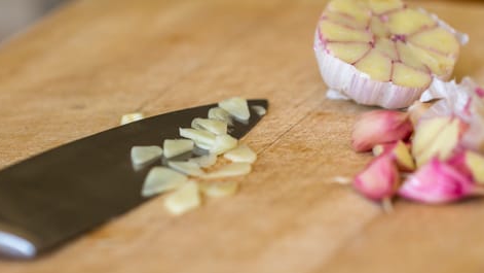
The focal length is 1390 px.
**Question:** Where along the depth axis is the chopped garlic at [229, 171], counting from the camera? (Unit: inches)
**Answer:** About 17.0 inches.

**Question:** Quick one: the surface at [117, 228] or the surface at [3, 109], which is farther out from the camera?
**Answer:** The surface at [3, 109].

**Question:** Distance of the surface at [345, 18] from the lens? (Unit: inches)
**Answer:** About 18.4 inches.

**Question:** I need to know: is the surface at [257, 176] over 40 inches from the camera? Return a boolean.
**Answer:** False

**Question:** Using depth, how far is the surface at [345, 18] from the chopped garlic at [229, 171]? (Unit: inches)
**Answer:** About 2.9 inches.

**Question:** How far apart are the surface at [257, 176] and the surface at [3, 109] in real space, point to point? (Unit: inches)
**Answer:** About 4.2 inches.

